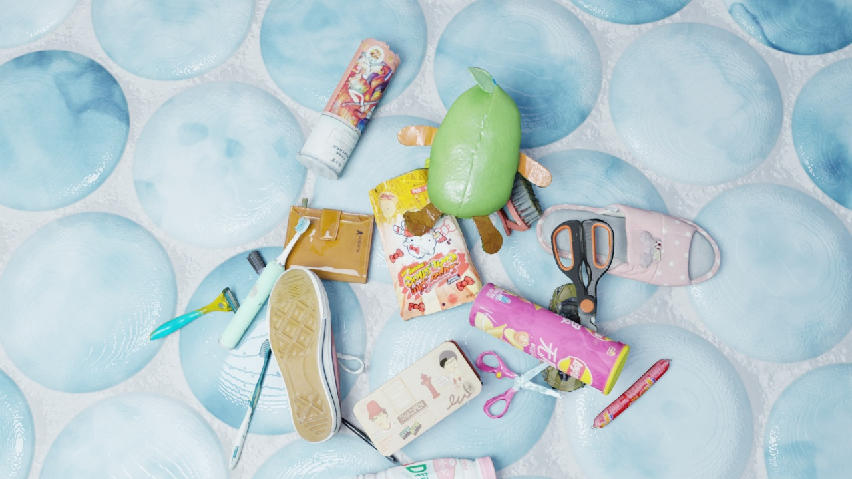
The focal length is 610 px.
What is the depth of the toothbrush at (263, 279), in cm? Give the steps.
Opposite edges: (306, 217), (225, 348)
Actual span across the view ~ 22.4 cm
Span in pixels = sqrt((306 - 225)**2 + (348 - 217)**2) = 154 px
Depth = focal length * actual span / span in pixels = 610 * 22.4 / 154 = 88.7 cm
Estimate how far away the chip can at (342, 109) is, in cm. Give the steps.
Opposite edges: (387, 44), (314, 172)
Actual span across the view ~ 22.6 cm
Span in pixels = sqrt((387 - 314)**2 + (172 - 44)**2) = 147 px
Depth = focal length * actual span / span in pixels = 610 * 22.6 / 147 = 93.8 cm
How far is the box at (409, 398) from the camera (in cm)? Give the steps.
Opposite edges: (367, 434), (471, 362)
Actual span across the view ~ 17.8 cm
Span in pixels = sqrt((471 - 367)**2 + (434 - 362)**2) = 126 px
Depth = focal length * actual span / span in pixels = 610 * 17.8 / 126 = 86.2 cm
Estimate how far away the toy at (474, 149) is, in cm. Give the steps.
Opposite edges: (404, 223), (519, 117)
Actual span across the view ~ 22.0 cm
Span in pixels = sqrt((519 - 404)**2 + (223 - 117)**2) = 156 px
Depth = focal length * actual span / span in pixels = 610 * 22.0 / 156 = 86.0 cm
